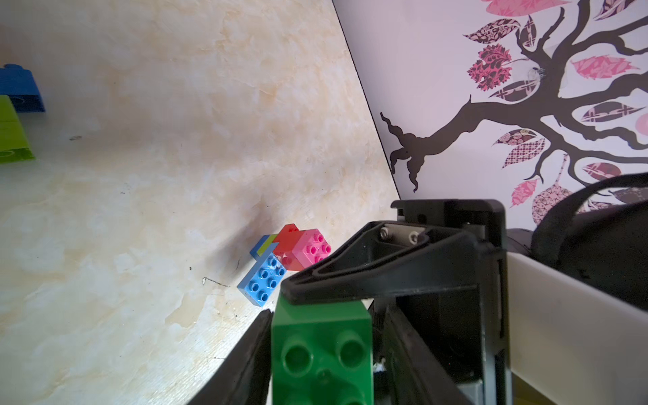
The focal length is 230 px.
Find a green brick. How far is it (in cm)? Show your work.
Position in the image: (320, 350)
Edges: (271, 351), (372, 351)
Size in the image = 372 - 271 = 101 px
True size ~ 3.4 cm
Distance from the camera = focal length * true size / size in the image = 230 * 3.4 / 101 = 7.7 cm
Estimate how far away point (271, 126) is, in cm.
37.9
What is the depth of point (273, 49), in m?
0.41
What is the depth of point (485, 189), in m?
0.60
